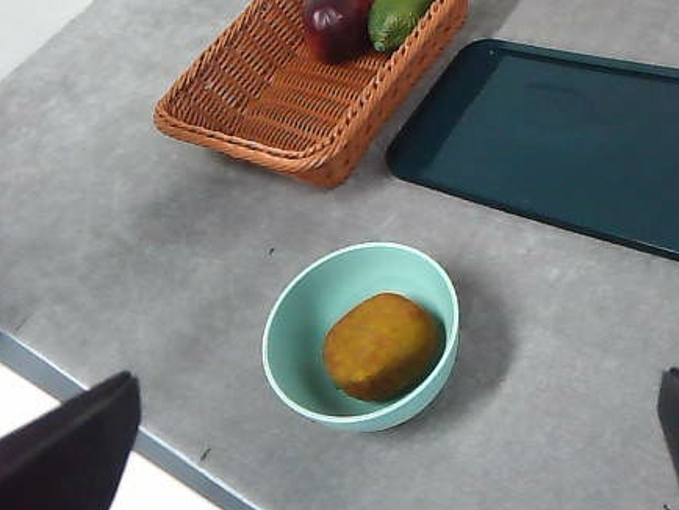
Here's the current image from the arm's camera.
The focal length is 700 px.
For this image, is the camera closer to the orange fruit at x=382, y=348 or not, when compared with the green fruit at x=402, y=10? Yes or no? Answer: Yes
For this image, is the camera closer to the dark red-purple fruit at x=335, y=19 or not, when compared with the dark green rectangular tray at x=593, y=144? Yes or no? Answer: No
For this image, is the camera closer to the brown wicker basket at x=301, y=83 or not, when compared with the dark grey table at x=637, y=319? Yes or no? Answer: No
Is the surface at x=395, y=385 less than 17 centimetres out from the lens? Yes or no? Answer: No
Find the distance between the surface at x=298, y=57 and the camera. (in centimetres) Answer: 67.0 centimetres
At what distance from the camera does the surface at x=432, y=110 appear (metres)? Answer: 0.577 metres
